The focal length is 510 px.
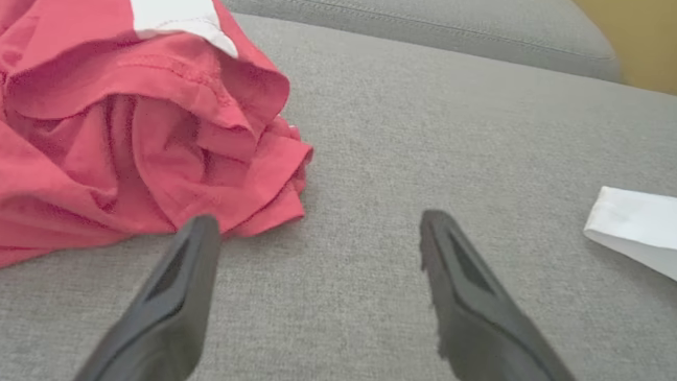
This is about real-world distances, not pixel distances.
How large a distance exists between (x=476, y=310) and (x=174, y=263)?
0.168 ft

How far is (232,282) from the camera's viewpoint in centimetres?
19.5

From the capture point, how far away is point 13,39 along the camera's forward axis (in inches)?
8.43

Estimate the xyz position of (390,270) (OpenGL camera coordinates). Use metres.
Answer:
(0.022, -0.034, -0.216)

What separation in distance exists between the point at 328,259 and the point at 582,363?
10.9 cm

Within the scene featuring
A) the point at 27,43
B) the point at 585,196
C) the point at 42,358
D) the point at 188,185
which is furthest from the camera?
the point at 585,196

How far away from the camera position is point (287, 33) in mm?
387

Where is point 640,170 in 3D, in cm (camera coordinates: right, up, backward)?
(19.0, 1.3, -32.6)

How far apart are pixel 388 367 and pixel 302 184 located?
8.9 cm

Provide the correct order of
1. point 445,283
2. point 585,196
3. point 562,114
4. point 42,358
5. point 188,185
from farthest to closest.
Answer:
point 562,114 > point 585,196 > point 188,185 > point 42,358 > point 445,283

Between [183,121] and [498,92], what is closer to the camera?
[183,121]

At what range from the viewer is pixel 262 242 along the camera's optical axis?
211mm

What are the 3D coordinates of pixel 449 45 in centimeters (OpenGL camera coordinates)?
(13.4, 17.6, -62.1)

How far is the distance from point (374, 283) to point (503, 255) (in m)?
0.068

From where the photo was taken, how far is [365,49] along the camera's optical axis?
0.389 m

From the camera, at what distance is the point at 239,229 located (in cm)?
20.1

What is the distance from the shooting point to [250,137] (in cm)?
19.5

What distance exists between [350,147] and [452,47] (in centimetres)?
40.4

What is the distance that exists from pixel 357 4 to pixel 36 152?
47.9cm

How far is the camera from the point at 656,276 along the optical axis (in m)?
0.253

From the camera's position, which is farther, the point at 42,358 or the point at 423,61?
the point at 423,61

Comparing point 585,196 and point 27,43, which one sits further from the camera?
point 585,196

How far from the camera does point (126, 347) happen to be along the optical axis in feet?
0.236
